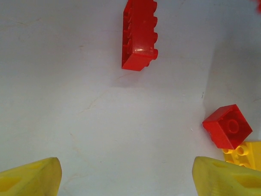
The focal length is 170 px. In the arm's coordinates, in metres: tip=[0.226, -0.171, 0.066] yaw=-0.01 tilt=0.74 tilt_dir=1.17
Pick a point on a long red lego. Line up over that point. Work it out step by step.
Long red lego: at (139, 36)
Going straight down, the gripper lands at: (106, 157)
Gap right in the picture ~ 0.019 m
Gap up in the picture ~ 0.095 m
Picture right, in the arm's axes = (cos(yaw), sin(yaw)) = (cos(-0.01), sin(-0.01)) = (1.000, -0.010)
Picture up, in the arm's axes = (-sin(yaw), cos(yaw)) = (0.010, 1.000)
Move = gap right * picture right + gap up * picture up = 0.019 * (1.000, -0.010) + 0.095 * (0.010, 1.000) = (0.020, 0.095) m
Goal = tip + move = (0.226, -0.171) + (0.020, 0.095) = (0.246, -0.076) m
Length of the move = sqrt(0.020**2 + 0.095**2) = 0.097 m
Lined up before moving (within 0.02 m)? 0.097 >= 0.02, so no
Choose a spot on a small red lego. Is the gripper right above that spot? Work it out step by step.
Small red lego: at (227, 126)
Going straight down, the gripper lands at: (106, 157)
Gap right in the picture ~ 0.108 m
Gap up in the picture ~ 0.025 m
Picture right, in the arm's axes = (cos(yaw), sin(yaw)) = (cos(-0.01), sin(-0.01)) = (1.000, -0.010)
Picture up, in the arm's axes = (-sin(yaw), cos(yaw)) = (0.010, 1.000)
Move = gap right * picture right + gap up * picture up = 0.108 * (1.000, -0.010) + 0.025 * (0.010, 1.000) = (0.108, 0.024) m
Goal = tip + move = (0.226, -0.171) + (0.108, 0.024) = (0.334, -0.147) m
Length of the move = sqrt(0.108**2 + 0.024**2) = 0.111 m
Lined up (within 0.02 m)? 0.111 >= 0.02, so no
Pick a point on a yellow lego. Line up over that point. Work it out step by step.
Yellow lego: at (243, 155)
Going straight down, the gripper lands at: (106, 157)
Gap right in the picture ~ 0.121 m
Gap up in the picture ~ -0.002 m
Picture right, in the arm's axes = (cos(yaw), sin(yaw)) = (cos(-0.01), sin(-0.01)) = (1.000, -0.010)
Picture up, in the arm's axes = (-sin(yaw), cos(yaw)) = (0.010, 1.000)
Move = gap right * picture right + gap up * picture up = 0.121 * (1.000, -0.010) + (-0.002) * (0.010, 1.000) = (0.121, -0.003) m
Goal = tip + move = (0.226, -0.171) + (0.121, -0.003) = (0.347, -0.174) m
Length of the move = sqrt(0.121**2 + (-0.003)**2) = 0.121 m
Lined up before moving (within 0.02 m)? 0.121 >= 0.02, so no
